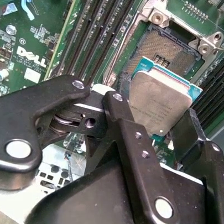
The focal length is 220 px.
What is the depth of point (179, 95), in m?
0.142
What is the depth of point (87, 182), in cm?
6.4
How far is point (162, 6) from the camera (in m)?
0.163
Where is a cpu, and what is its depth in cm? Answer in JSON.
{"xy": [161, 99], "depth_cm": 14.4}
